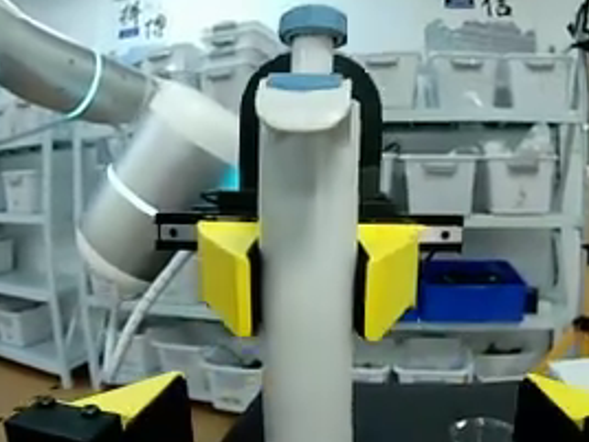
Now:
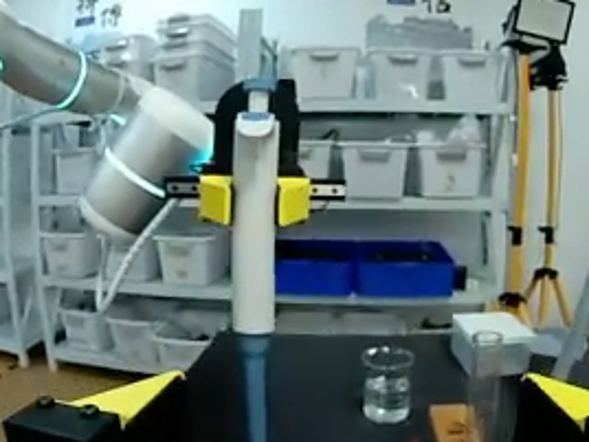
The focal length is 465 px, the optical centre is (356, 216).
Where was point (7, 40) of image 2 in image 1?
[1, 36]
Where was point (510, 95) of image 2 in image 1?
[582, 101]
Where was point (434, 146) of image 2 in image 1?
[503, 158]
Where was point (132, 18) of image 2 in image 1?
[177, 28]
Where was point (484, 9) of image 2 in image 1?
[547, 11]
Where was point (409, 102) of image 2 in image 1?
[474, 110]
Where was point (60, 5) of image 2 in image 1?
[102, 17]
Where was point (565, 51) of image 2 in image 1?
out of view
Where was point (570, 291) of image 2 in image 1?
out of view
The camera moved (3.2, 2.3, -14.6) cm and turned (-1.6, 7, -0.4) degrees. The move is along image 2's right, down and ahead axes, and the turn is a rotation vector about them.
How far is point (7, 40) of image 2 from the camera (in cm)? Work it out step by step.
Same point in image 1: (1, 36)
Lens distortion: too large to triangulate
Depth ≈ 46.0 cm
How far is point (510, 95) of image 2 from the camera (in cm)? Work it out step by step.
Same point in image 1: (582, 101)
Lens distortion: too large to triangulate
Depth ≈ 190.9 cm
